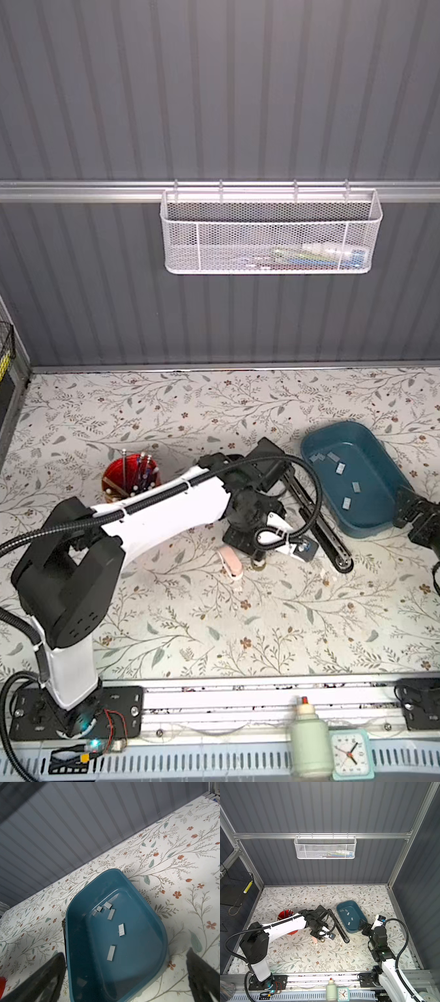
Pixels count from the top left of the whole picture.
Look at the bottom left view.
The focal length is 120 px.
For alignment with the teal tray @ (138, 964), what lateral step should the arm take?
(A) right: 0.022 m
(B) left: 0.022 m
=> A
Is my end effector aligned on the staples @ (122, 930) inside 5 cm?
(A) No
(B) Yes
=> A
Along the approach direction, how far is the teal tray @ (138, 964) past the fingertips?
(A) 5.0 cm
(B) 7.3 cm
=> B
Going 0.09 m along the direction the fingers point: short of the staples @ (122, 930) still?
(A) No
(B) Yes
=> B
